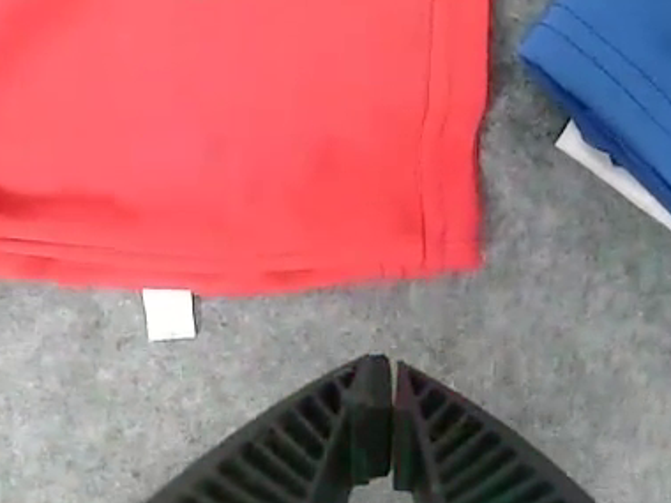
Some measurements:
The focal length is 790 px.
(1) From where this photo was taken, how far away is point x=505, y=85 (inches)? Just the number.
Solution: 9.4
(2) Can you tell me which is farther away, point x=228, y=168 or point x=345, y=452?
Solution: point x=228, y=168
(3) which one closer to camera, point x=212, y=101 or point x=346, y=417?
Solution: point x=346, y=417
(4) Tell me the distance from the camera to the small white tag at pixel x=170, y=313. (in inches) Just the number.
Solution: 10.0
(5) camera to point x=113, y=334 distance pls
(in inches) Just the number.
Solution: 10.0
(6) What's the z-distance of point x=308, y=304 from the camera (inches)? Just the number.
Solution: 9.8
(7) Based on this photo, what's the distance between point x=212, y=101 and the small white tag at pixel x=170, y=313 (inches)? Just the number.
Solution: 2.6
